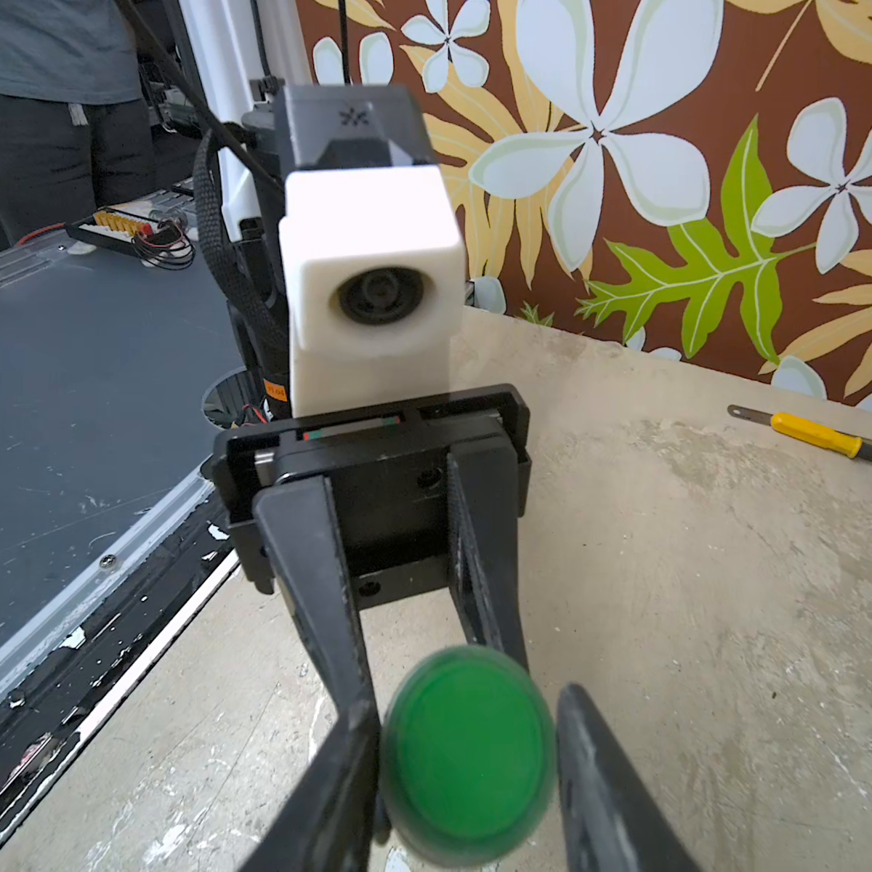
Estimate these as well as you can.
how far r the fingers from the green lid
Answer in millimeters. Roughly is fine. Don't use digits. three millimetres
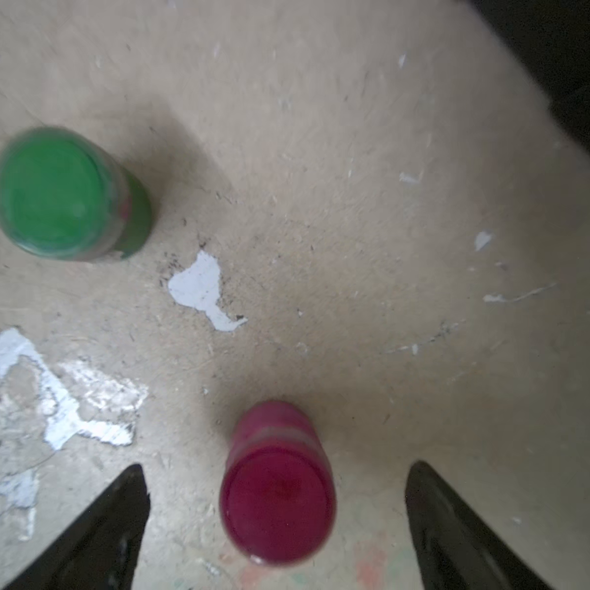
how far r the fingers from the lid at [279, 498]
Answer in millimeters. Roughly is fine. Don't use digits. seven millimetres
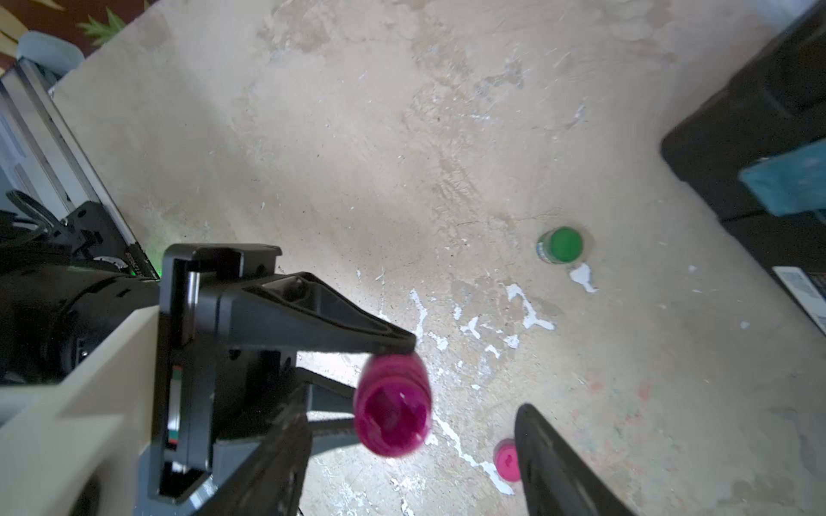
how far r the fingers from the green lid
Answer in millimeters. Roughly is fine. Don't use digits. two hundred thirty-nine millimetres
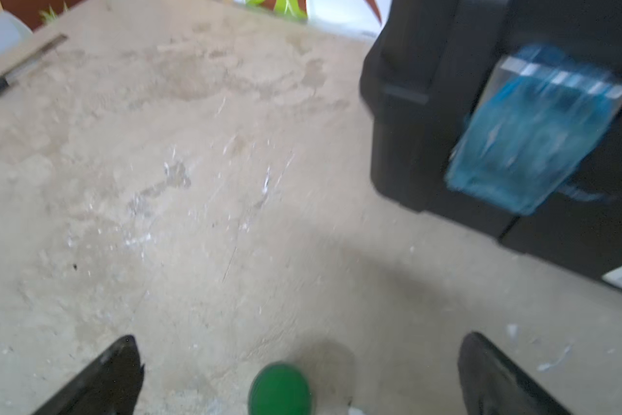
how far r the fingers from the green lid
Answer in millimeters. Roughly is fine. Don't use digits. eighty-seven millimetres
